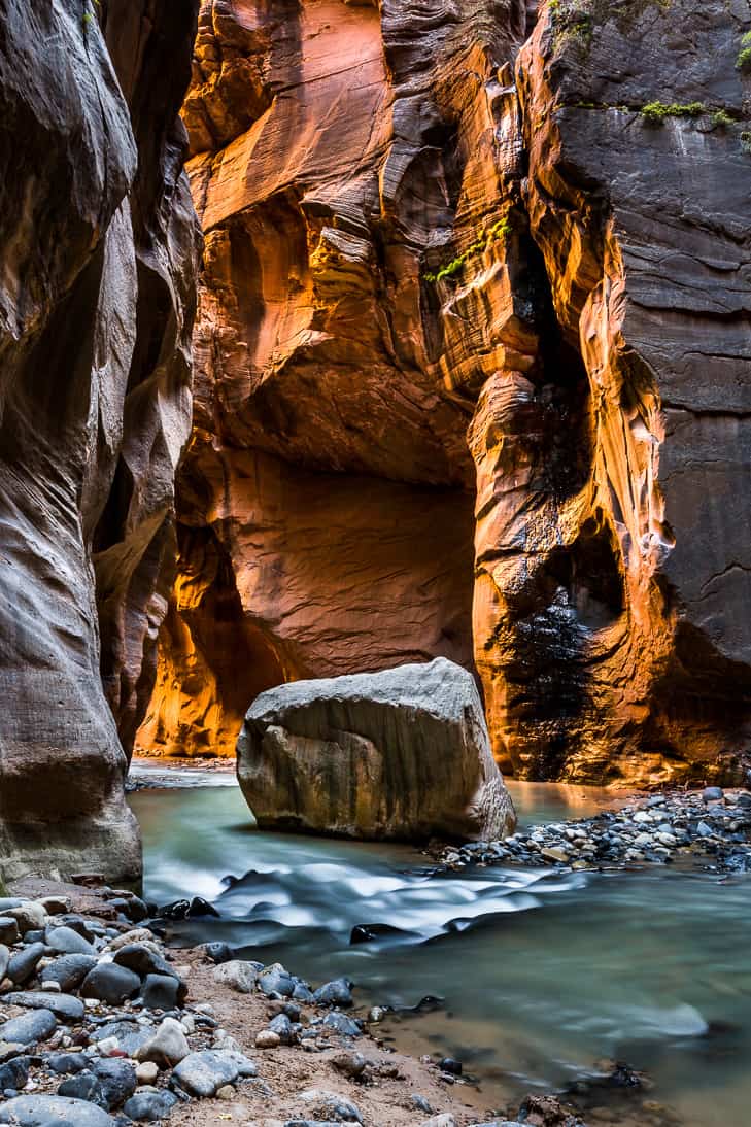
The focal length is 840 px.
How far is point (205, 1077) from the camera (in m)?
2.102
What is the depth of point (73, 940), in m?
2.889
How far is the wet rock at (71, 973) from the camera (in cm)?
262.1
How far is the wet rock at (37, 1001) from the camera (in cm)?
237.5
